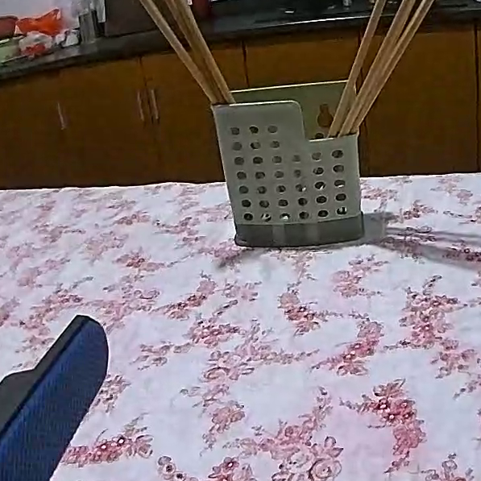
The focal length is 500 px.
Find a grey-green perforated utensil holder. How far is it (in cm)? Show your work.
Pixel: (291, 179)
Edge pixels: (281, 86), (297, 245)
Apparent size = sqrt((297 - 281)**2 + (245 - 86)**2) = 160 px
Real size ~ 15.5 cm
Depth = focal length * real size / apparent size = 500 * 15.5 / 160 = 48.4 cm
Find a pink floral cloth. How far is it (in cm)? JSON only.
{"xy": [317, 441], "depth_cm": 25.5}
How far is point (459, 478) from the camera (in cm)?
21.8
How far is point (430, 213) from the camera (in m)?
0.51
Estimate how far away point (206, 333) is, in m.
0.36
